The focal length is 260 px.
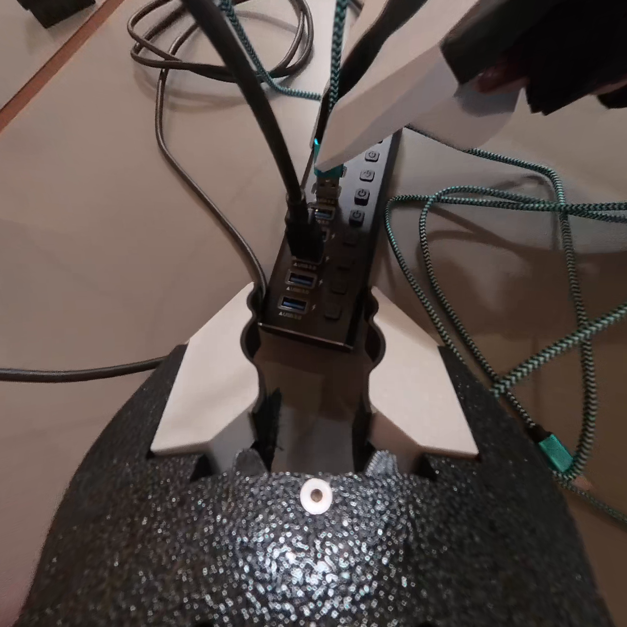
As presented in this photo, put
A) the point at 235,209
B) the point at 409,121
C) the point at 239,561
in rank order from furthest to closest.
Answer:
the point at 235,209 → the point at 409,121 → the point at 239,561

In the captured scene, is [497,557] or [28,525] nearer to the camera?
[497,557]

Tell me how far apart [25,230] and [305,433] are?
0.806 ft

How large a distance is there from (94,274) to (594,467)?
29.7 centimetres

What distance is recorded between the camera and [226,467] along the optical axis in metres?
0.068

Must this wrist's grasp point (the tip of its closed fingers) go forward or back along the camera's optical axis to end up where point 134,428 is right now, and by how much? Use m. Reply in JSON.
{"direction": "back", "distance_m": 0.087}

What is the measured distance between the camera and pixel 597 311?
139 millimetres

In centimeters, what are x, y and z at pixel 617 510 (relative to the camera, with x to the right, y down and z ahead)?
(13.2, 8.6, 11.5)

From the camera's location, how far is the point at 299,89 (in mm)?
204

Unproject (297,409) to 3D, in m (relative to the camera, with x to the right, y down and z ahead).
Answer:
(-0.009, 0.052, 0.141)

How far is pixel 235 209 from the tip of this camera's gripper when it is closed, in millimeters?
82

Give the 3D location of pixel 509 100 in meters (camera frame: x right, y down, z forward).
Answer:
(0.074, -0.080, 0.098)

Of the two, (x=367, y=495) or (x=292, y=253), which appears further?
(x=292, y=253)

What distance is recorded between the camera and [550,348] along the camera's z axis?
0.133 m

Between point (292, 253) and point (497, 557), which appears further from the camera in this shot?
point (292, 253)

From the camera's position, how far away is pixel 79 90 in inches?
8.94

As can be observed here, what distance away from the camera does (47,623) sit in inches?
1.52

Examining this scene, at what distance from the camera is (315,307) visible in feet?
0.428

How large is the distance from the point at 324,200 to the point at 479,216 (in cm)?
9.7

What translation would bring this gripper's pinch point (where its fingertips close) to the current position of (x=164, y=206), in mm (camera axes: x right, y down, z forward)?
(-106, -60, 34)

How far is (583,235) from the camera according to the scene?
0.495ft

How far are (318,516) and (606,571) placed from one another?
0.156 meters

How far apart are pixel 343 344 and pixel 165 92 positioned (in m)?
0.257

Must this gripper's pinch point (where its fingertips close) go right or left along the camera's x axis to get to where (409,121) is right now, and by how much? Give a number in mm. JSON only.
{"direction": "right", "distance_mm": 34}

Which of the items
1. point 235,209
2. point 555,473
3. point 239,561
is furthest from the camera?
point 235,209

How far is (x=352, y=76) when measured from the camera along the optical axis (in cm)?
10.5

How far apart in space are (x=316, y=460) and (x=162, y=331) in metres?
0.116
